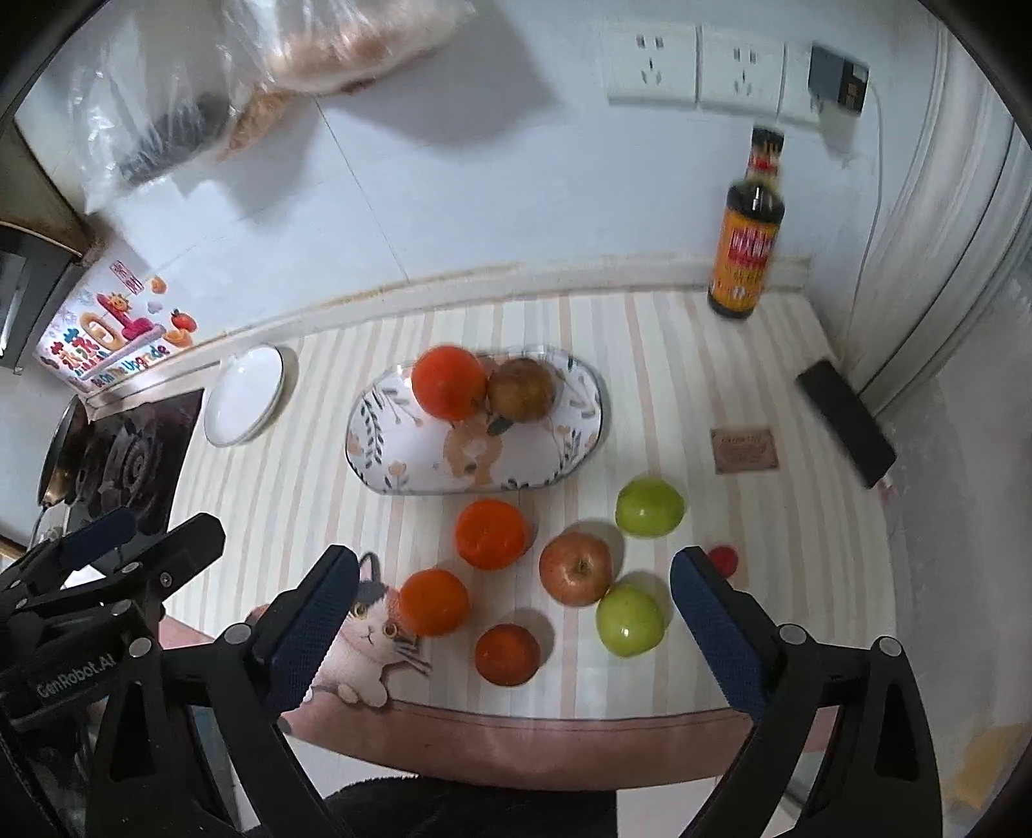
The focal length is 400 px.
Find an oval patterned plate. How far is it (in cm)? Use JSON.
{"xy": [387, 452], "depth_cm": 42.5}
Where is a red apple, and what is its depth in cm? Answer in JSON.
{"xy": [576, 568], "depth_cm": 29.1}
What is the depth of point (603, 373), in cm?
42.8
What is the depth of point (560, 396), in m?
0.41
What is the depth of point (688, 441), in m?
0.38
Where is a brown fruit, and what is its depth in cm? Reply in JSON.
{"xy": [521, 390], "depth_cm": 36.7}
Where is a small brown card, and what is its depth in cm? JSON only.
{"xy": [745, 450], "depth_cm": 36.0}
